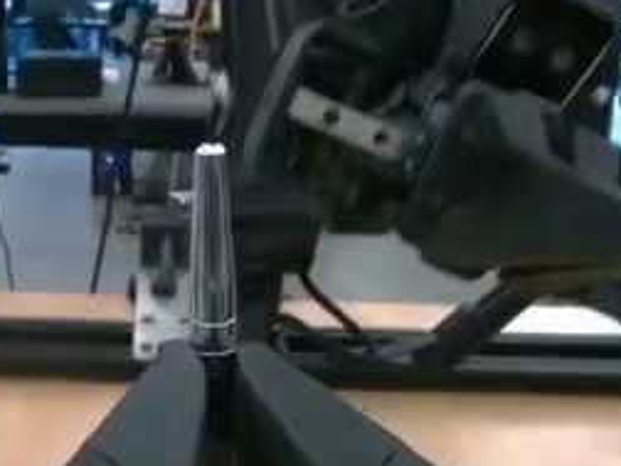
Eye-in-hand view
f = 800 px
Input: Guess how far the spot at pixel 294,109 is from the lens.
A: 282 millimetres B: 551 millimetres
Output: A
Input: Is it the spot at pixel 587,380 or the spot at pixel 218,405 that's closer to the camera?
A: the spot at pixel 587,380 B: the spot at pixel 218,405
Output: B
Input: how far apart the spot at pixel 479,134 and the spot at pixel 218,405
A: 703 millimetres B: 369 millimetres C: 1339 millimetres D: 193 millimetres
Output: D
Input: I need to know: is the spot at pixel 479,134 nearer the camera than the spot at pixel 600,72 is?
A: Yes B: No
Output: A
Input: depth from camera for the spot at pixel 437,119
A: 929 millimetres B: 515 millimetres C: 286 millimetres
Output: C
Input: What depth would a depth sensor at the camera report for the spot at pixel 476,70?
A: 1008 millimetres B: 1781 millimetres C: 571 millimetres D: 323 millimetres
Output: D
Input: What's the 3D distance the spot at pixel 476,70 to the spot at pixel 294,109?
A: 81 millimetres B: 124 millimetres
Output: A
